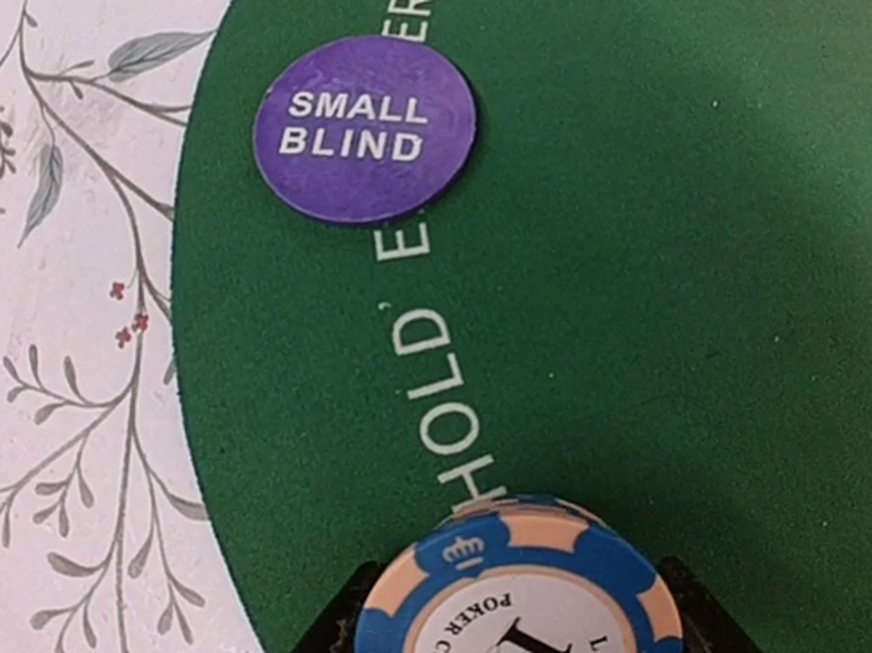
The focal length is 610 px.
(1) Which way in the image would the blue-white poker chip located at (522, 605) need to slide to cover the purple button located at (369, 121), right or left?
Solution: left
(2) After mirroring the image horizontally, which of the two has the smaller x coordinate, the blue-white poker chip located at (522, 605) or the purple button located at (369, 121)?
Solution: the blue-white poker chip
